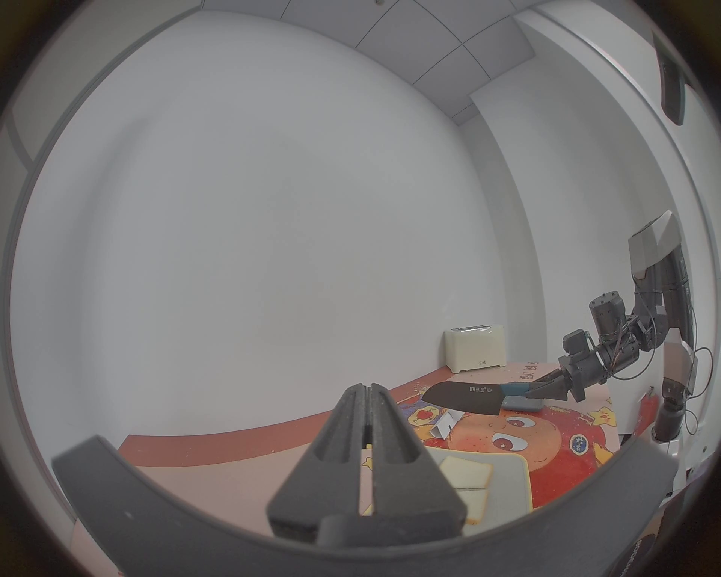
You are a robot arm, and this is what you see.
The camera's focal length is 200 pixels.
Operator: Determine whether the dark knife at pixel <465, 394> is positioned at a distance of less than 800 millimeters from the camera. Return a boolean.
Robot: True
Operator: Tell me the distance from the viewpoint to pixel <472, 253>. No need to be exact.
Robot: 1053 millimeters
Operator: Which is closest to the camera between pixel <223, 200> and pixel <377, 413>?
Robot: Pixel <377, 413>
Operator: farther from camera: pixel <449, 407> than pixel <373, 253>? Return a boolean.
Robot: False
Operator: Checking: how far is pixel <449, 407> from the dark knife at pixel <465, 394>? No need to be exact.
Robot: 47 millimeters
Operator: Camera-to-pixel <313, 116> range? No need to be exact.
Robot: 577 millimeters
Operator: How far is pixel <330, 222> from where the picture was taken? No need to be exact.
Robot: 556 millimeters
